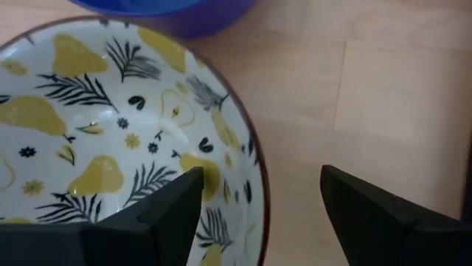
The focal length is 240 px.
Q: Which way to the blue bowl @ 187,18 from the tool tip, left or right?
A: Left
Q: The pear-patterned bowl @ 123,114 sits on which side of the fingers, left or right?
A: Left
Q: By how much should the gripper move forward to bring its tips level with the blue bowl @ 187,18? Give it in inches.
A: 0.8 in
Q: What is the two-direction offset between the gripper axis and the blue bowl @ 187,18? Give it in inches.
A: Left by 1.3 in, up by 2.6 in
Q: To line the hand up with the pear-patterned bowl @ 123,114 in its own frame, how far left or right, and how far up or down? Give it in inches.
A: Left by 2.7 in, up by 0.9 in
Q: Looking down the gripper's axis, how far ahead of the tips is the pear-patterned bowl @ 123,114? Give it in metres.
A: 0.021 m
